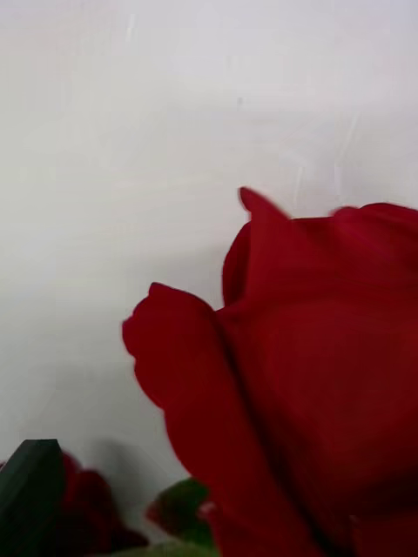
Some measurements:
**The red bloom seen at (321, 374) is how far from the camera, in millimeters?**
91 millimeters.

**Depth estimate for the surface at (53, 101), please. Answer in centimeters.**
11.7 centimeters.

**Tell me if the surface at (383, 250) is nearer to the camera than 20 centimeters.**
Yes.

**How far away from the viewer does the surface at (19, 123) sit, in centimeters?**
12.1 centimeters.

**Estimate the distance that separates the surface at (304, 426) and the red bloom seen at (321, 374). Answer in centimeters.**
1.4 centimeters.

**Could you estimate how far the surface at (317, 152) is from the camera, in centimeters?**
10.0 centimeters.

